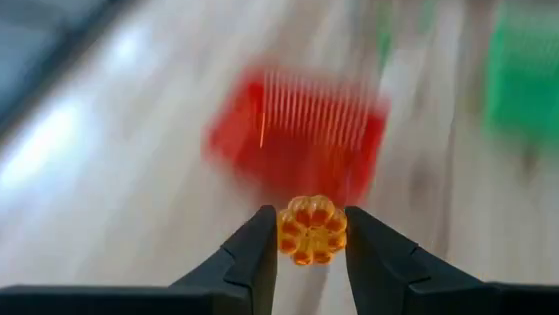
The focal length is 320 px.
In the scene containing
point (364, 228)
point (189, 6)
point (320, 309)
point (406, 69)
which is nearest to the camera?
point (364, 228)

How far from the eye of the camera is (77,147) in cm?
38.0

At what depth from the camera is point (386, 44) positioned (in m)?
0.463

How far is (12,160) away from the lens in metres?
0.371

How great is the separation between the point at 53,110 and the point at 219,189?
9.94 inches

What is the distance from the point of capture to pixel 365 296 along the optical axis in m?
0.080

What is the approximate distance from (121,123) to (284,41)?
249 mm

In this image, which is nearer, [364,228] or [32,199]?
[364,228]

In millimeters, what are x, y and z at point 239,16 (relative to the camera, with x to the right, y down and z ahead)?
(-62, -220, 511)

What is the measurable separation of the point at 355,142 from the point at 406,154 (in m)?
0.061

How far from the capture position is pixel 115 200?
340 millimetres

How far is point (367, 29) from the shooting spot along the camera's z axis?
483 mm

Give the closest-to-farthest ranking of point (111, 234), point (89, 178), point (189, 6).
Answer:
point (111, 234) < point (89, 178) < point (189, 6)

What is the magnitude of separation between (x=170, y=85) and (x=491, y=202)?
1.316ft

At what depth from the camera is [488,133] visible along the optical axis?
37.1 centimetres

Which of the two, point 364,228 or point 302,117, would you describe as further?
point 302,117

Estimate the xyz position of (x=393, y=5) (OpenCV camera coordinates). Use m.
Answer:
(0.180, -0.240, 0.514)

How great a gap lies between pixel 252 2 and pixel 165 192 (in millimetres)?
352

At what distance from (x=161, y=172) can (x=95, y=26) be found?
28.6 centimetres

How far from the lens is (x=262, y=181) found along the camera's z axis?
0.346 m

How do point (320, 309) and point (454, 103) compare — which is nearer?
point (320, 309)

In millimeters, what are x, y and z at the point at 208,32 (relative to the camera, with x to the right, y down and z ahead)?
(-106, -187, 491)

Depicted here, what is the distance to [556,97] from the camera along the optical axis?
15.55 inches
